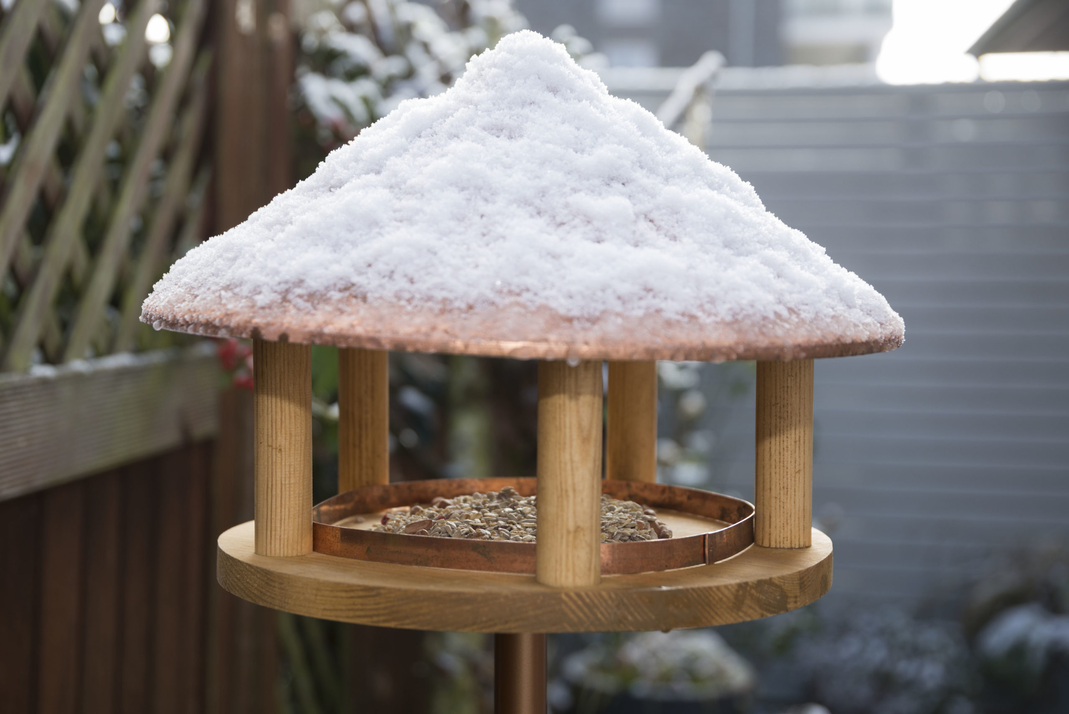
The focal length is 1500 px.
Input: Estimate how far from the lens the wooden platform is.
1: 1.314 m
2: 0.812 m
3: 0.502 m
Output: 2: 0.812 m
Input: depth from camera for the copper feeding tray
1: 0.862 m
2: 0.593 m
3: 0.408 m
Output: 1: 0.862 m
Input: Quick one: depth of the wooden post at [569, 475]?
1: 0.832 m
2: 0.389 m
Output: 1: 0.832 m
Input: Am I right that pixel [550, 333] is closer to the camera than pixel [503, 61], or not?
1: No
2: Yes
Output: 2: Yes
